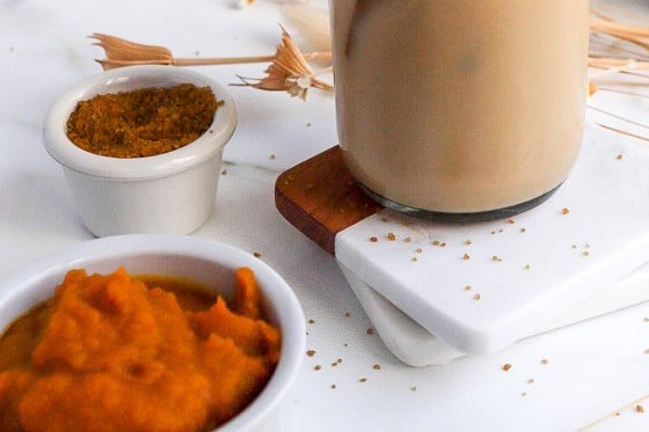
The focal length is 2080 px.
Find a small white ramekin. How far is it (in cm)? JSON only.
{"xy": [145, 176], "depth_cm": 58.3}
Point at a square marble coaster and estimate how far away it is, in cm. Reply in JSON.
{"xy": [524, 256], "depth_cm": 57.0}
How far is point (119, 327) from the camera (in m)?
0.515
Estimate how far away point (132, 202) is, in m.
0.592
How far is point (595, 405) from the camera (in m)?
0.551
